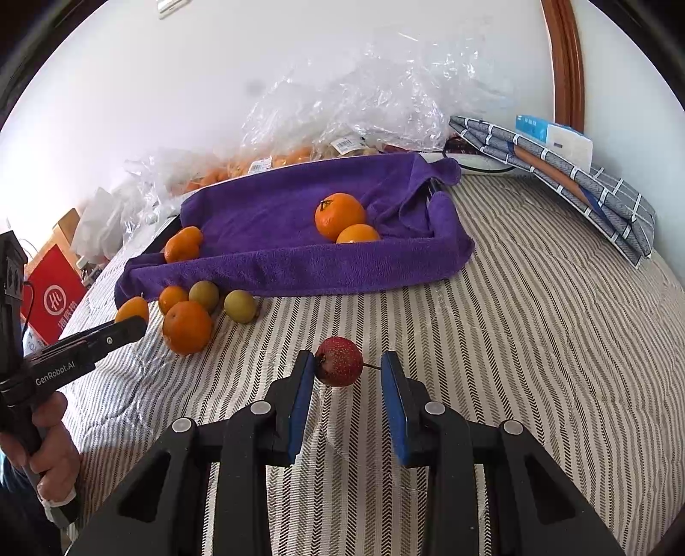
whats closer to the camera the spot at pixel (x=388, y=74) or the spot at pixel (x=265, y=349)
The spot at pixel (x=265, y=349).

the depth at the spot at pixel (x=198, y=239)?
10.6 inches.

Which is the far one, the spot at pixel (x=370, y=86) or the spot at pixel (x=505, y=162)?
The spot at pixel (x=370, y=86).

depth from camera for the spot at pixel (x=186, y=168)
15.3 inches.

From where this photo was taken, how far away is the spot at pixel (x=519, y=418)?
4.1 inches.

